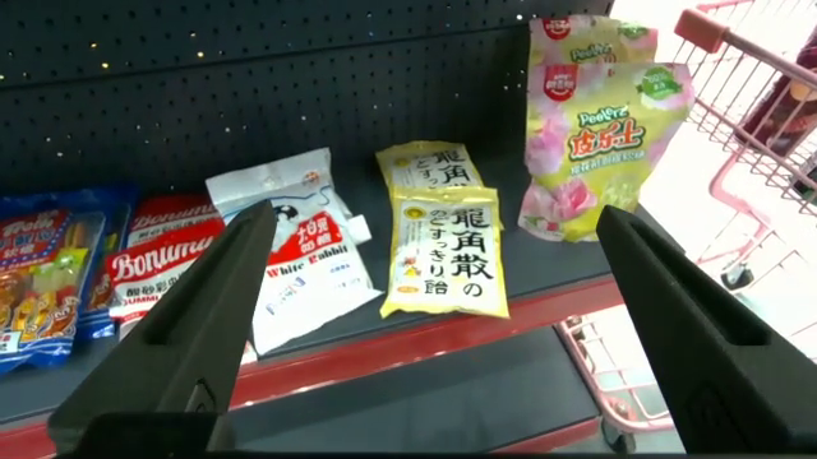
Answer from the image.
To get to the yellow bag seen at (447, 278) in this view, which way must the cart slide, left or right?
Answer: Left.
in terms of distance from the camera, is the cart farther or closer than the yellow bag seen at (447, 278)?
Answer: Farther.
Is the yellow bag seen at (447, 278) skinnier than 0.07 m? (Y/N)
Answer: N.
